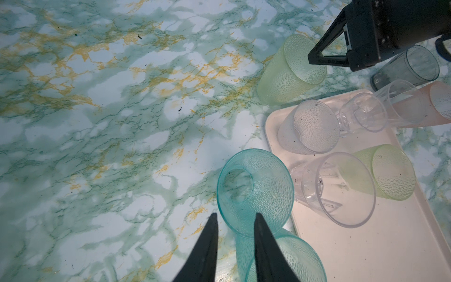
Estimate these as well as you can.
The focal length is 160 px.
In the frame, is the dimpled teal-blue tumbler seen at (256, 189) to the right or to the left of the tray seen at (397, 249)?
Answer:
left
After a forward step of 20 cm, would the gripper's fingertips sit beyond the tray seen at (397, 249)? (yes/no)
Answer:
yes
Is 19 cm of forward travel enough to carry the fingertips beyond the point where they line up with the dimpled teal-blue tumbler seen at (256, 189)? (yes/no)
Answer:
yes
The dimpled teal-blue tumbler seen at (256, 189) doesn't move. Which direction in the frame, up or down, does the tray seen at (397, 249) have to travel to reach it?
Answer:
up
